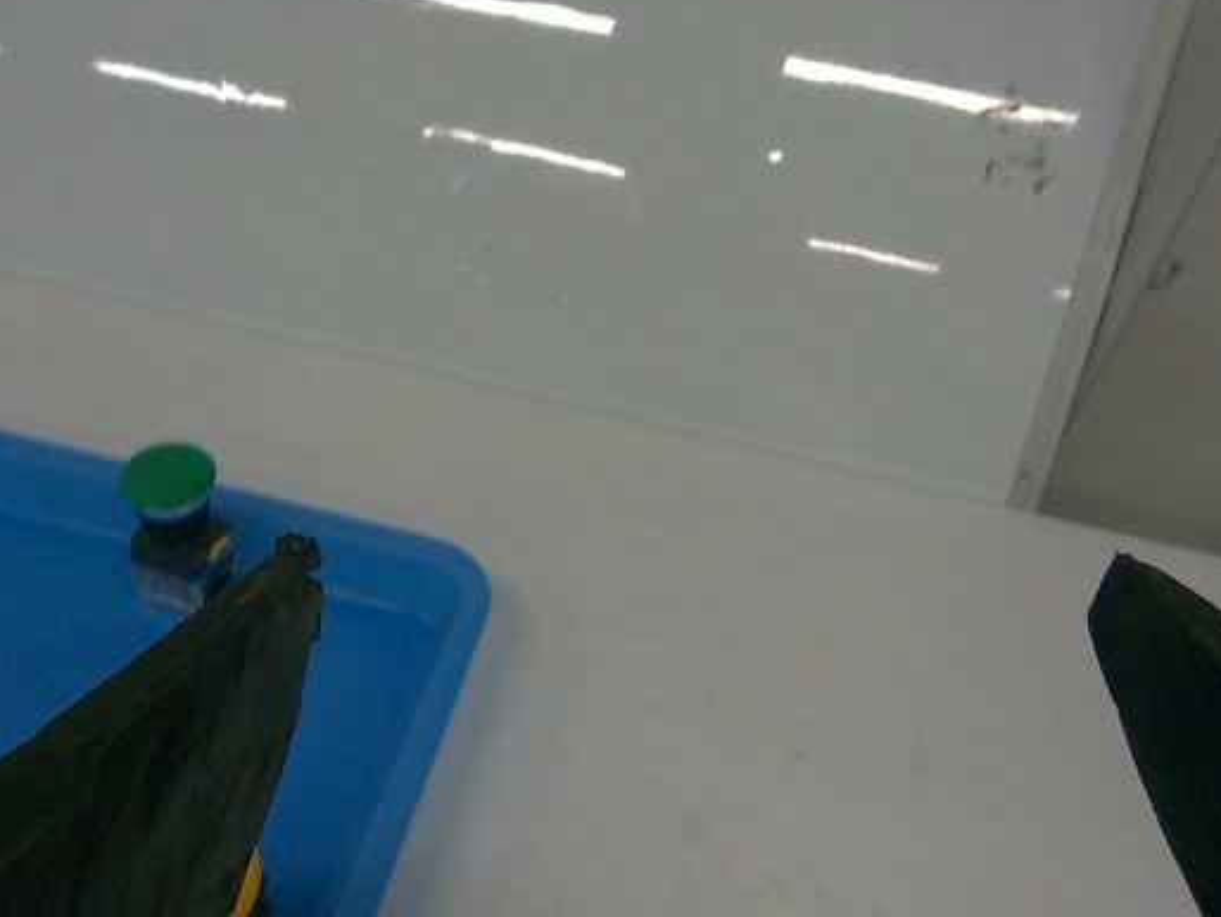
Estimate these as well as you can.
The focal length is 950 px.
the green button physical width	3.8 centimeters
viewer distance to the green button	39.8 centimeters
